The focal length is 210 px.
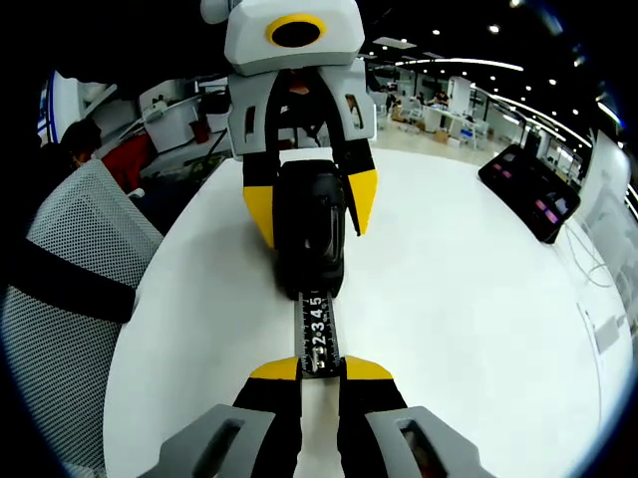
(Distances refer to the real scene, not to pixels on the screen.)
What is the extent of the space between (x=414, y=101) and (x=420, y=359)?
524.4 centimetres

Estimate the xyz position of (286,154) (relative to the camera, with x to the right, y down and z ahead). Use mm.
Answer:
(-74, -215, 415)

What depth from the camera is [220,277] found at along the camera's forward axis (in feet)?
0.60

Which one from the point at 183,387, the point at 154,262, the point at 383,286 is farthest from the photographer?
the point at 154,262

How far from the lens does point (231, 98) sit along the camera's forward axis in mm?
105

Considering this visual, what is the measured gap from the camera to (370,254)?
19.8cm

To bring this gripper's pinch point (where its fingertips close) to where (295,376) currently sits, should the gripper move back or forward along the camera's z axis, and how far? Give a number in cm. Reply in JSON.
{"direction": "back", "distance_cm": 4.5}

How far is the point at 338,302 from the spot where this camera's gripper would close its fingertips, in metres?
0.05

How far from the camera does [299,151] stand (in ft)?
1.41

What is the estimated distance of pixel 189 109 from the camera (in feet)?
2.48

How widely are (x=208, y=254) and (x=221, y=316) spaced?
83 millimetres

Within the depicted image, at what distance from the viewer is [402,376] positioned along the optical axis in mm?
118

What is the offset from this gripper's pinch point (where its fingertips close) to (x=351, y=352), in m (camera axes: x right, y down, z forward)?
(0.017, 0.005, 0.008)

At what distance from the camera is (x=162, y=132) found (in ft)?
2.56

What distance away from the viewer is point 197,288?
174 millimetres

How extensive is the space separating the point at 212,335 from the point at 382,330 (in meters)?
0.13

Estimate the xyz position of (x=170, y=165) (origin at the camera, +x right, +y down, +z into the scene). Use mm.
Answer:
(-796, -473, 841)

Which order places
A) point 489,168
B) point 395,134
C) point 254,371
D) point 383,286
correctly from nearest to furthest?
point 254,371 → point 383,286 → point 489,168 → point 395,134

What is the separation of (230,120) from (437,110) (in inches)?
188.67

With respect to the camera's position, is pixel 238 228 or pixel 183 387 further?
pixel 238 228

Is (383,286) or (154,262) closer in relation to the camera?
(383,286)

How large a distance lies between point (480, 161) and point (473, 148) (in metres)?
0.89

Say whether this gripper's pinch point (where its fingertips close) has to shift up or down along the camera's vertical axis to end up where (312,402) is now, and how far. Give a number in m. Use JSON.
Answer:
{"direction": "down", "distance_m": 0.031}

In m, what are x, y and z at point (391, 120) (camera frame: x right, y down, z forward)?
(1.489, -2.836, 3.646)

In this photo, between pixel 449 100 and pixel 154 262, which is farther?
pixel 449 100

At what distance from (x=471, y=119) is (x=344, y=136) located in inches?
204.17

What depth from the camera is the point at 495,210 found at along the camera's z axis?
10.24 inches
